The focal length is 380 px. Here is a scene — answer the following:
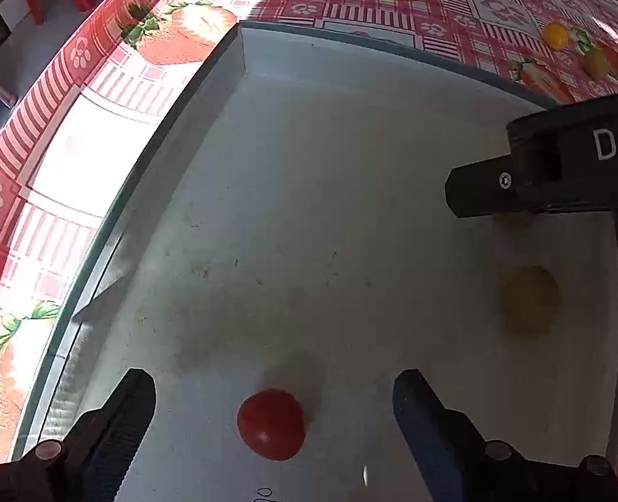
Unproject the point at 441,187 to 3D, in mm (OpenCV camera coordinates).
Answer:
(63, -30, 168)

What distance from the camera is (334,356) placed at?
0.134 meters

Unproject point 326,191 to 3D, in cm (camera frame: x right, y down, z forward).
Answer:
(0.8, -2.6, 16.5)

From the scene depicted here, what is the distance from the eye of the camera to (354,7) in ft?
0.798

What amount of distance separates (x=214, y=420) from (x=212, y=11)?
266 millimetres

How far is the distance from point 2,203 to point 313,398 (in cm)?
15.7

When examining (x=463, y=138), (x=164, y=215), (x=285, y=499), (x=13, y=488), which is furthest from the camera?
(x=463, y=138)

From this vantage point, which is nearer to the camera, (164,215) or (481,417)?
(481,417)

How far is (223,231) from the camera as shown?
156 millimetres

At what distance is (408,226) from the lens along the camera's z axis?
0.519 ft

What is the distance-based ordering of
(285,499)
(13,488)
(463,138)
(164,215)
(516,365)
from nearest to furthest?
(13,488), (285,499), (516,365), (164,215), (463,138)

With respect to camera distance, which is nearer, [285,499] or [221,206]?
[285,499]

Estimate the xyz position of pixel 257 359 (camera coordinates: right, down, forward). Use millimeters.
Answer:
(-19, 40, 133)

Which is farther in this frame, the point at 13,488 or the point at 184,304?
the point at 184,304

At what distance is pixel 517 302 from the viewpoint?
5.00 inches

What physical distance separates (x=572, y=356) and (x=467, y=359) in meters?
0.057

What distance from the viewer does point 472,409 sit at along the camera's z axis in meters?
0.126

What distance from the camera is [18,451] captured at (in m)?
0.086

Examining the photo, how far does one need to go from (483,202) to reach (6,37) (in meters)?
2.114

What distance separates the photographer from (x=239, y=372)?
0.429 ft

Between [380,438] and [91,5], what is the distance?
1.986m

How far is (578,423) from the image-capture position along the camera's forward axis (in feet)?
0.402

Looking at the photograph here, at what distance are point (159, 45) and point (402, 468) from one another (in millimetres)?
263
